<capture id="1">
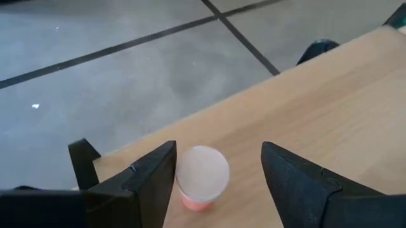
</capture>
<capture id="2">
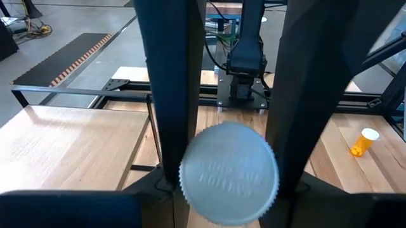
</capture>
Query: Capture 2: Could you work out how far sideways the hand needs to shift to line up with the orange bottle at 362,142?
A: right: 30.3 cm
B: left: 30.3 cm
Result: A
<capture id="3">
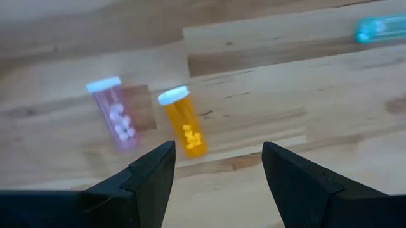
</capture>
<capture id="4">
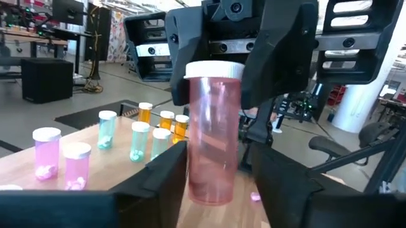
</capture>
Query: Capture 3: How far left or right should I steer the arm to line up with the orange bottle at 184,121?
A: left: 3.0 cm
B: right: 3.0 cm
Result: A
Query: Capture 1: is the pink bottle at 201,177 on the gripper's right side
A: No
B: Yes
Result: A
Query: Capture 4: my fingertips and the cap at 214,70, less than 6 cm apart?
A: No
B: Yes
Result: B
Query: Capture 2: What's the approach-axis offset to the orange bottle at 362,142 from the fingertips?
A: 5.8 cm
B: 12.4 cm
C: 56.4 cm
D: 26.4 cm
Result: D
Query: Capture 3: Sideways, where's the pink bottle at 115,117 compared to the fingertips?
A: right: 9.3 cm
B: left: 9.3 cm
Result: B
